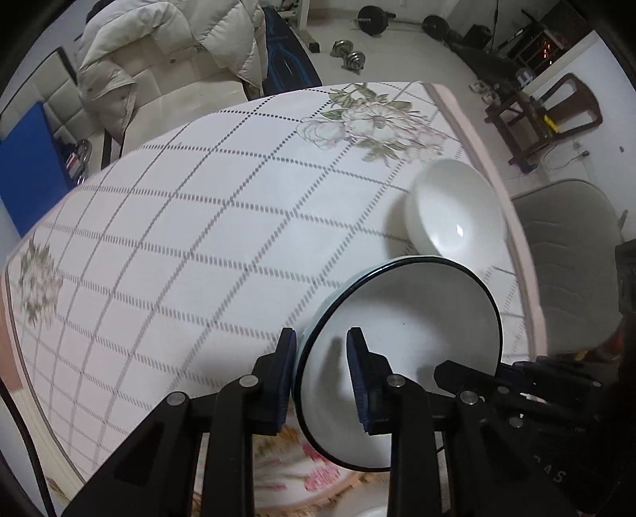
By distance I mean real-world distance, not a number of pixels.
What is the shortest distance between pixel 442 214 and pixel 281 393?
22.4cm

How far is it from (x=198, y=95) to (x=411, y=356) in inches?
31.84

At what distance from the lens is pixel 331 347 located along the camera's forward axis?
0.15 m

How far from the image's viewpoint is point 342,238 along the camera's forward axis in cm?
22.8

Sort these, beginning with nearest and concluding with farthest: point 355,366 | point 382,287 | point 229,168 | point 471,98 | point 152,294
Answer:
point 355,366
point 382,287
point 152,294
point 229,168
point 471,98

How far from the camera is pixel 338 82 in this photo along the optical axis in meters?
1.06

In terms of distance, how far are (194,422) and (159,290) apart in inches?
7.09

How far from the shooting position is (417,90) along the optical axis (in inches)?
10.51

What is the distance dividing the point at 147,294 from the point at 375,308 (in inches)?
8.23

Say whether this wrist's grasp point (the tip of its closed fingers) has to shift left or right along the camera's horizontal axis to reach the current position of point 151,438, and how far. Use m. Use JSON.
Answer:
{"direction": "left", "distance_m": 0.050}

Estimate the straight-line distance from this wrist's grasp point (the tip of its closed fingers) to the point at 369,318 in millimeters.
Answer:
39

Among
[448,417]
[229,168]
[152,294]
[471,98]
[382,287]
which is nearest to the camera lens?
[448,417]

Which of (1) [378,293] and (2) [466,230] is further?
(2) [466,230]

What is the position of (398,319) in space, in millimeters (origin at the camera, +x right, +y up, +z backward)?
(51, -31, -150)

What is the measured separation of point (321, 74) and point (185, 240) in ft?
4.50

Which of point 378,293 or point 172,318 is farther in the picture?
point 172,318

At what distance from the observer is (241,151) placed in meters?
0.22

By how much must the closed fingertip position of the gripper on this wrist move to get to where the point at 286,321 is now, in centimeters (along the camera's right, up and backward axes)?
(-2.9, -1.1, -8.3)

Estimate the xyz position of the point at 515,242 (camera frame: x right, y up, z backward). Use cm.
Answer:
(28.1, 4.0, -26.5)

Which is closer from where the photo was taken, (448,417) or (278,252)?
(448,417)

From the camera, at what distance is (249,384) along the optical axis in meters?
0.07

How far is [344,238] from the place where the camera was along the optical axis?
0.23m

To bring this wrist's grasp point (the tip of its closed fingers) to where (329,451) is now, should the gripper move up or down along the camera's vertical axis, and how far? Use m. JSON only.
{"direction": "down", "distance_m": 0.061}

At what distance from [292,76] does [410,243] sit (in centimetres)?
101.2

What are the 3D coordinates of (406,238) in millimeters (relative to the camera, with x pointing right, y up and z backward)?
(89, 33, -238)

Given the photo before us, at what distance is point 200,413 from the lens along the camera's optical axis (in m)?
0.06

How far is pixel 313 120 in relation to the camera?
9.30 inches
